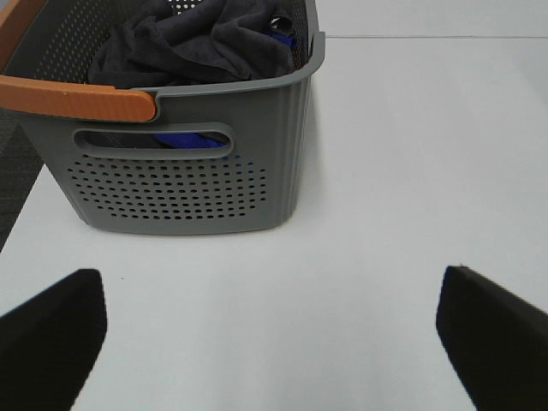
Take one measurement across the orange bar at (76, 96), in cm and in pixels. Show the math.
True span ≈ 2.5 cm
Edge pixels: (75, 117), (78, 83)
Span in the image = √((78 − 75)² + (117 − 83)²) = 34 px
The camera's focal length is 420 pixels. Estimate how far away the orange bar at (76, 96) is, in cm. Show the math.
Depth = focal length × true span ÷ span in the image = 420 × 2.5 ÷ 34 = 30.9 cm
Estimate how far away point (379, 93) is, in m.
0.604
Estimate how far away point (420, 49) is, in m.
0.684
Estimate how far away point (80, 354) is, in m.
0.106
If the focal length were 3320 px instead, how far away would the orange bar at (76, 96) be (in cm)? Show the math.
Depth = focal length × true span ÷ span in the image = 3320 × 2.5 ÷ 34 = 244.1 cm
